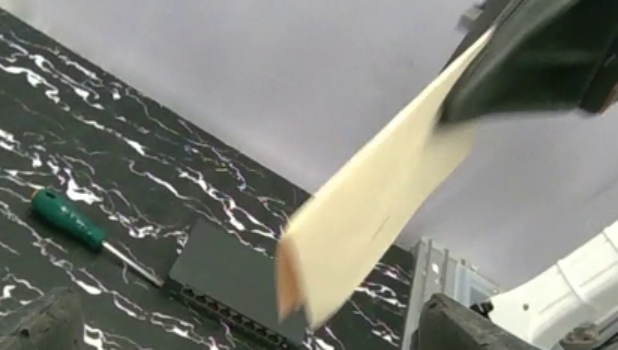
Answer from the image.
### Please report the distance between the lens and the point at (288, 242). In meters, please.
0.204 m.

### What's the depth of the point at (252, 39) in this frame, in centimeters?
87.7 cm.

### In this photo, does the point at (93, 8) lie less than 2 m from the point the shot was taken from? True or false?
True.

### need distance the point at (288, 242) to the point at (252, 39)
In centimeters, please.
70.6 cm.

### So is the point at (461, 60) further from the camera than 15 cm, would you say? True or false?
True.

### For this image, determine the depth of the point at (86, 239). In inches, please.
25.8 in.

